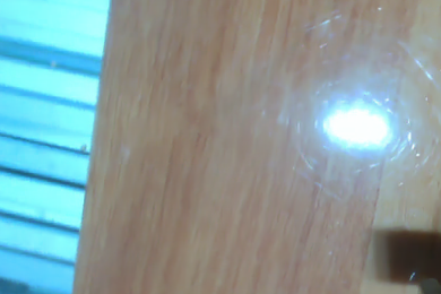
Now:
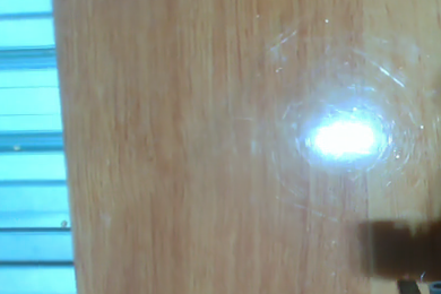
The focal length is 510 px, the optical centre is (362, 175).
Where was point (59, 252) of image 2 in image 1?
[74, 174]
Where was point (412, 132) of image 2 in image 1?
[436, 135]
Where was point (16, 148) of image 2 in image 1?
[53, 64]
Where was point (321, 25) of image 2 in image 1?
[373, 11]
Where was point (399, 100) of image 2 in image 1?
[432, 100]
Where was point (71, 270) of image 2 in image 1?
[82, 194]
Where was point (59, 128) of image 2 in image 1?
[99, 54]
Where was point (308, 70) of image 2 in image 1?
[351, 52]
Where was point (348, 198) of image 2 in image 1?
[362, 183]
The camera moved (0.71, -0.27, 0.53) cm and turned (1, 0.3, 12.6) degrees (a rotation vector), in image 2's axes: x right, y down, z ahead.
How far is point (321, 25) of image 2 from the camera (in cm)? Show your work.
Match in image 1: (373, 11)
Lens distortion: small
With the camera's turn undone = (373, 11) rotated by (-1, -0.3, -12.6) degrees = (335, 23)
Disparity in x = 335 - 321 = 14 px
Pixels from centre = 335 - 362 = -27 px
Depth = (focal length · move right - pixels from centre · move ahead) / disparity = (510 · 0.71 - (-27) · 0.53) / 14 = (362.1 - (-14.31)) / 14 = 376.41 / 14 = 26.9 cm
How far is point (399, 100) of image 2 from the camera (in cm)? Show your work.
Match in image 1: (432, 100)
Lens distortion: small
With the camera's turn undone = (432, 100) rotated by (-1, -0.3, -12.6) degrees = (412, 96)
Disparity in x = 412 - 399 = 13 px
Pixels from centre = 412 - 362 = 50 px
Depth = (focal length · move right - pixels from centre · move ahead) / disparity = (510 · 0.71 - 50 · 0.53) / 13 = (362.1 - 26.5) / 13 = 335.6 / 13 = 25.8 cm
